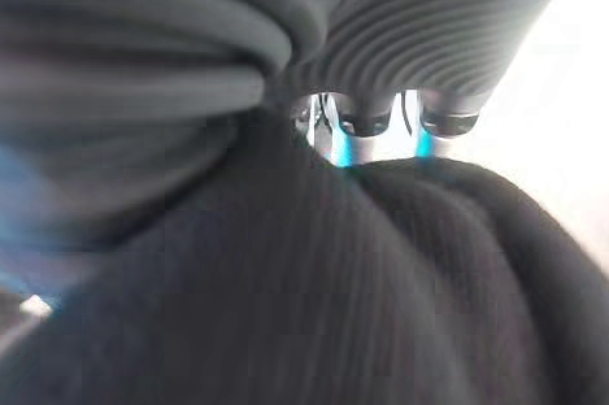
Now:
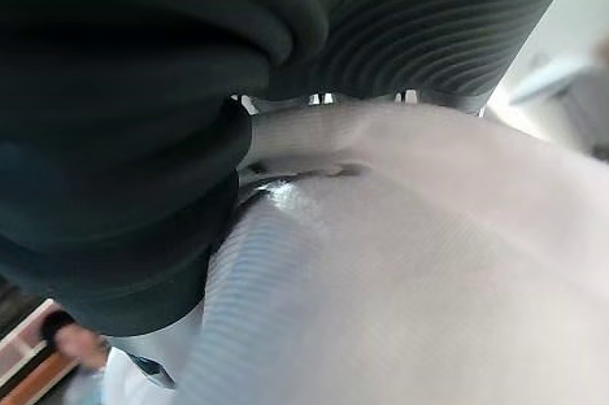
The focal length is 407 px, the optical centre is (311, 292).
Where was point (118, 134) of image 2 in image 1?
on the gripper
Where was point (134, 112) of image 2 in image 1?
on the gripper
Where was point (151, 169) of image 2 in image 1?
moved
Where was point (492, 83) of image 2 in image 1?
on the gripper
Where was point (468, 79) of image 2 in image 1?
on the gripper
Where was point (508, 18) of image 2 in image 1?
on the gripper
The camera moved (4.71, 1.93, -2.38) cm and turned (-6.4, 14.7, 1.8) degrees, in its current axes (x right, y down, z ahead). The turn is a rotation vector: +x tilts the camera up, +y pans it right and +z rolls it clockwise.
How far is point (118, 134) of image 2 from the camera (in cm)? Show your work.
Match in image 1: it moves with the camera, so can't triangulate
Depth ≈ 5.5 cm
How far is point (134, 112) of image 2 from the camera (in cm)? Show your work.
Match in image 1: it moves with the camera, so can't triangulate
Depth ≈ 5.3 cm
